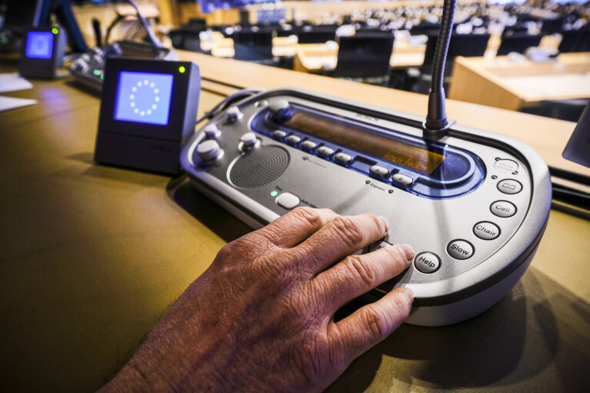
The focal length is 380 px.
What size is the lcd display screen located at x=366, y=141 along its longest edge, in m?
0.139

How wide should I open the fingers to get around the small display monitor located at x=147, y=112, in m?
0.118

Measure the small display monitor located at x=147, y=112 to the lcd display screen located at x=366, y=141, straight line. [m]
0.230

